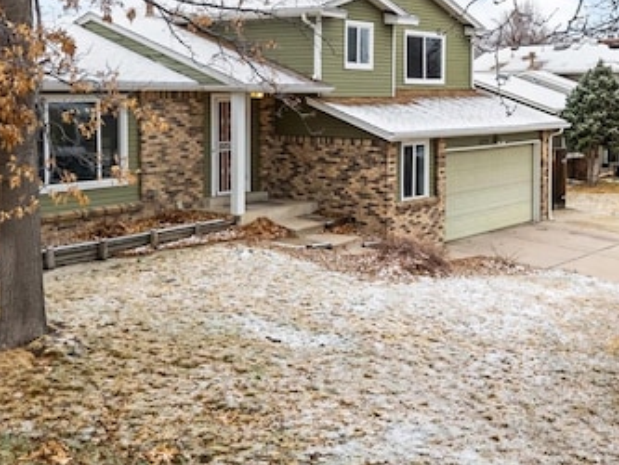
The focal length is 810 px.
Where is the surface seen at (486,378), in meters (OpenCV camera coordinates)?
(1.80, 1.47, 8.38)

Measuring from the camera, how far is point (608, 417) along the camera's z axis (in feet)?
24.8

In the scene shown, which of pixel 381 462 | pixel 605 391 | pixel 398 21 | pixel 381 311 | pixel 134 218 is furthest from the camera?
pixel 398 21

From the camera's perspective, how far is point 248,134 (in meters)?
16.6

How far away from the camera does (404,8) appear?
1869 centimetres

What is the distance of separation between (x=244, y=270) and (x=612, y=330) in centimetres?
531

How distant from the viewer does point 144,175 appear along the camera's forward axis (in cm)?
1526

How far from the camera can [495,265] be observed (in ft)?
49.4

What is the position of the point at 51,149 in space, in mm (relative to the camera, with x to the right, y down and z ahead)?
(-4318, -1398, 13697)

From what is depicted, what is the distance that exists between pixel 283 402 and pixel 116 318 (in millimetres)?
3052

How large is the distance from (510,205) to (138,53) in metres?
9.68

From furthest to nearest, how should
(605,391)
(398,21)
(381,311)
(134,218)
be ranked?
(398,21)
(134,218)
(381,311)
(605,391)

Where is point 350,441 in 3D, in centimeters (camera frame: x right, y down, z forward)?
(33, 167, 672)

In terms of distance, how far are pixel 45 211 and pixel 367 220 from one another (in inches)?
245

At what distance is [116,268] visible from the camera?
12.4 m

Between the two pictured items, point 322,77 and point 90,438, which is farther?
point 322,77

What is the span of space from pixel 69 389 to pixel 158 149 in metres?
8.51

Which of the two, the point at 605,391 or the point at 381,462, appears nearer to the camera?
the point at 381,462

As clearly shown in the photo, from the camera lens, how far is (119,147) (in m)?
14.8

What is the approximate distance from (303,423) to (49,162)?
3701 millimetres

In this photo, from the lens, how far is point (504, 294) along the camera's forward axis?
480 inches

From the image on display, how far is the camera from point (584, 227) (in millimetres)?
19788
